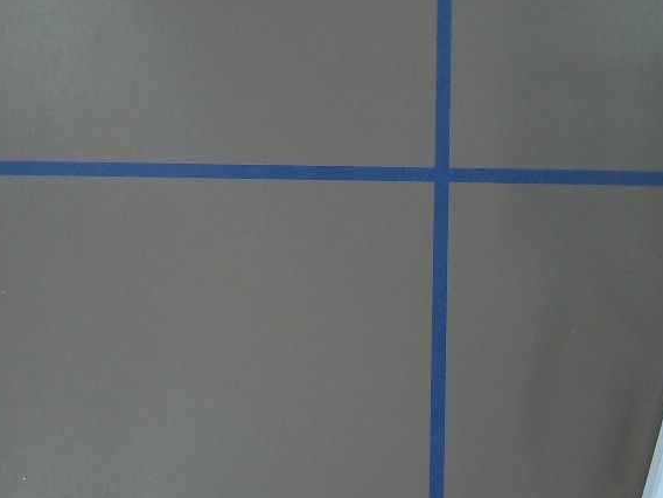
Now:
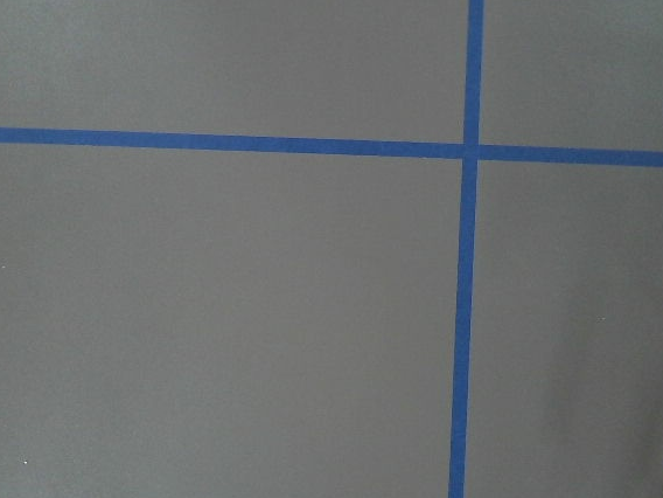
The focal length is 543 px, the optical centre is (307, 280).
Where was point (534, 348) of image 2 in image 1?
[507, 360]
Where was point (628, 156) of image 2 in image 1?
[591, 175]
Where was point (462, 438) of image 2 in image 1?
[441, 448]
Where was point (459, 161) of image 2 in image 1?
[431, 184]
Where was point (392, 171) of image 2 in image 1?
[368, 194]
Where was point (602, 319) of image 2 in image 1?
[572, 331]
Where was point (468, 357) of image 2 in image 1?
[445, 369]
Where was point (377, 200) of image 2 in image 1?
[355, 222]
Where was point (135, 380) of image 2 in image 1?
[129, 397]
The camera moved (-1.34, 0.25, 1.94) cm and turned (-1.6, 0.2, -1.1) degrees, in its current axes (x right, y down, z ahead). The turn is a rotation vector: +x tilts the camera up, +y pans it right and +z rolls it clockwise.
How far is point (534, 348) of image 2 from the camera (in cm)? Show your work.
In image 1: (507, 360)
Lens distortion: small
Without the rotation = (507, 360) rotated by (1.6, -0.2, 1.1) degrees = (503, 348)
Parallax in x = 503 - 534 = -31 px
Pixels from centre = 503 - 307 = 196 px
Depth = (focal length * move right - pixels from centre * move ahead) / parallax = (543 * (-1.34) - 196 * 1.94) / (-31) = (-727.62 - 380.24) / (-31) = -1107.86 / (-31) = 35.7 cm
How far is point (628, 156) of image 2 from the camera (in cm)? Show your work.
In image 1: (591, 175)
Lens distortion: small
Without the rotation = (591, 175) rotated by (1.6, -0.2, 1.1) degrees = (592, 165)
Parallax in x = 592 - 628 = -36 px
Pixels from centre = 592 - 307 = 285 px
Depth = (focal length * move right - pixels from centre * move ahead) / parallax = (543 * (-1.34) - 285 * 1.94) / (-36) = (-727.62 - 552.9) / (-36) = -1280.52 / (-36) = 35.6 cm
